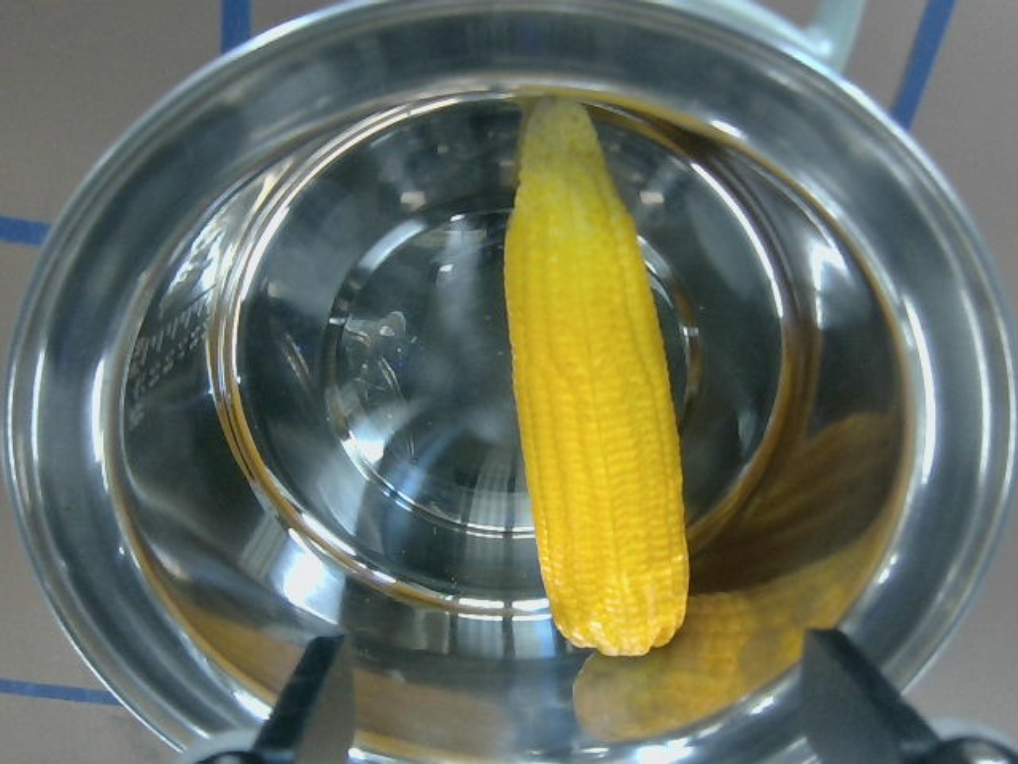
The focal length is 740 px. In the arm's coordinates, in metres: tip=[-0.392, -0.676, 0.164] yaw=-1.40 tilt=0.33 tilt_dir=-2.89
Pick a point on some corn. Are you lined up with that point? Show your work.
Corn: at (598, 433)
Where the gripper would land: (546, 471)
Error right in the image ≈ 0.016 m
Error up in the image ≈ 0.015 m
Image right, in the arm's axes = (cos(yaw), sin(yaw)) = (cos(-1.40), sin(-1.40)) = (0.170, -0.985)
Image up, in the arm's axes = (-sin(yaw), cos(yaw)) = (0.985, 0.170)
Move = error right * image right + error up * image up = 0.016 * (0.170, -0.985) + 0.015 * (0.985, 0.170) = (0.017, -0.013) m
Target = tip + move = (-0.392, -0.676) + (0.017, -0.013) = (-0.375, -0.689) m
Length of the move = sqrt(0.017^2 + (-0.013)^2) = 0.021 m
Lined up (within 0.02 m)? 0.021 >= 0.02, so no
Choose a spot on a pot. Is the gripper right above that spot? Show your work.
Pot: at (263, 446)
Where the gripper would land: (546, 471)
Error right in the image ≈ -0.097 m
Error up in the image ≈ -0.008 m (as if seen from straight overhead; perspective puts the point's pixel above the landing spot)
Image right, in the arm's axes = (cos(yaw), sin(yaw)) = (cos(-1.40), sin(-1.40)) = (0.170, -0.985)
Image up, in the arm's axes = (-sin(yaw), cos(yaw)) = (0.985, 0.170)
Move = error right * image right + error up * image up = -0.097 * (0.170, -0.985) + (-0.008) * (0.985, 0.170) = (-0.024, 0.094) m
Target = tip + move = (-0.392, -0.676) + (-0.024, 0.094) = (-0.416, -0.582) m
Length of the move = sqrt((-0.024)^2 + 0.094^2) = 0.097 m
Lined up (within 0.02 m)? 0.097 >= 0.02, so no
